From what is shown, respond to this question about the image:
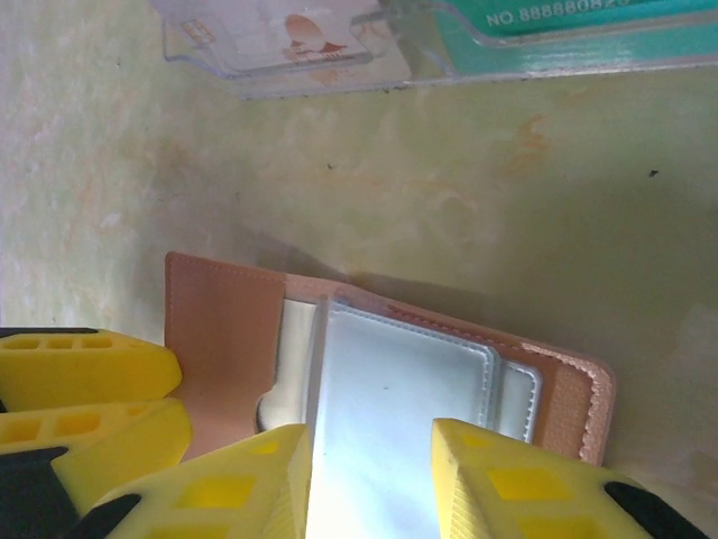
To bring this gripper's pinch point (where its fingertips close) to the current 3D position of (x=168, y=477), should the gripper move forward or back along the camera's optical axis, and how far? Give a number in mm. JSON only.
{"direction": "back", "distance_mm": 24}

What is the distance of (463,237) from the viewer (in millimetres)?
116

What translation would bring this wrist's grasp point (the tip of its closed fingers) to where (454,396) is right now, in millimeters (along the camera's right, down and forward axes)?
(22, -5, 17)

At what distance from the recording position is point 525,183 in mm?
105

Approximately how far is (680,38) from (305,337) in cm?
11.8

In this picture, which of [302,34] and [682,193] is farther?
[302,34]

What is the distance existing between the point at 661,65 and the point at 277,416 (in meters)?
0.14

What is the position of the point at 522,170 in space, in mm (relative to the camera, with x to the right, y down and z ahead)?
(39, -24, 105)

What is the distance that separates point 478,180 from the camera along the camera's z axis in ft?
0.37

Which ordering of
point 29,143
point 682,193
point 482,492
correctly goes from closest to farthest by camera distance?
1. point 482,492
2. point 682,193
3. point 29,143

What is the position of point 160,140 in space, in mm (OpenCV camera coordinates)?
(-101, -65, 219)

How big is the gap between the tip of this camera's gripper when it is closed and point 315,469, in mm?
56

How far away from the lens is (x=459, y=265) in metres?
0.12

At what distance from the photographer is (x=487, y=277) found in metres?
0.11

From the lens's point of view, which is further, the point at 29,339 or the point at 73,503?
the point at 29,339

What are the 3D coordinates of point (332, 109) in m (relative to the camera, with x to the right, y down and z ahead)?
(-0.010, -0.053, 0.144)

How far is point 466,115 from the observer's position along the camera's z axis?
11.4 cm

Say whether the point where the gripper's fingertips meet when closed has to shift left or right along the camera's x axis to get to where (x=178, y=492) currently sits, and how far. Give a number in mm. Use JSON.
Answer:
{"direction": "left", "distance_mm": 30}

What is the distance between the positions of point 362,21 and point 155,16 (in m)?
0.16

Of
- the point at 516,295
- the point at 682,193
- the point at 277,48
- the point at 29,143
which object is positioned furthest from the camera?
the point at 29,143

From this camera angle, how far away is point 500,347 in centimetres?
10.4

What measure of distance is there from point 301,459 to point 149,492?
0.03 meters

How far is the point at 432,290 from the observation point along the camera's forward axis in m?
0.12

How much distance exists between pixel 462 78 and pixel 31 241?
41.3 cm

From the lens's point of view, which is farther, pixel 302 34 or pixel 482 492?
pixel 302 34

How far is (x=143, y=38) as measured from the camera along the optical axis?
0.23 m

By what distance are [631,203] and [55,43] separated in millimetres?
387
